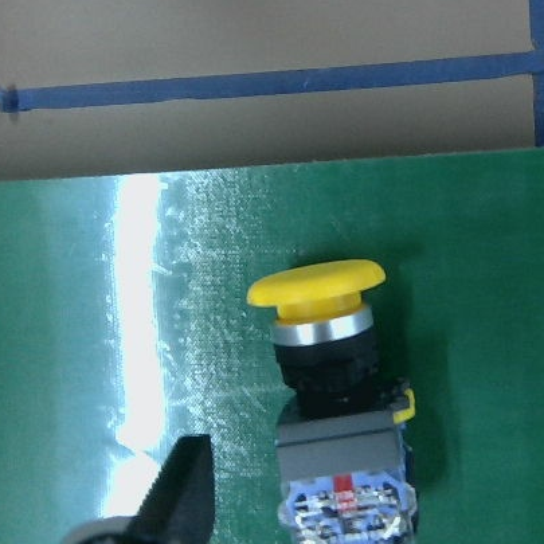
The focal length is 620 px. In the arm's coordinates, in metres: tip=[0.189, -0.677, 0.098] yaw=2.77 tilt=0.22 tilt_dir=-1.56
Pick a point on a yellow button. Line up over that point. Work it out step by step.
Yellow button: pixel (319, 292)
Going straight down, the gripper lands at: (400, 441)
Error right in the image ≈ -0.022 m
Error up in the image ≈ 0.041 m
Image right, in the arm's axes = (cos(yaw), sin(yaw)) = (cos(2.77), sin(2.77)) = (-0.932, 0.363)
Image up, in the arm's axes = (-sin(yaw), cos(yaw)) = (-0.363, -0.932)
Move = error right · image right + error up · image up = -0.022 · (-0.932, 0.363) + 0.041 · (-0.363, -0.932) = (0.006, -0.046) m
New position = tip + move = (0.189, -0.677) + (0.006, -0.046) = (0.195, -0.723) m
Distance to move = √(0.006² + (-0.046)²) = 0.046 m
Lined up to begin with (within 0.02 m)? 0.046 ≥ 0.02, so no
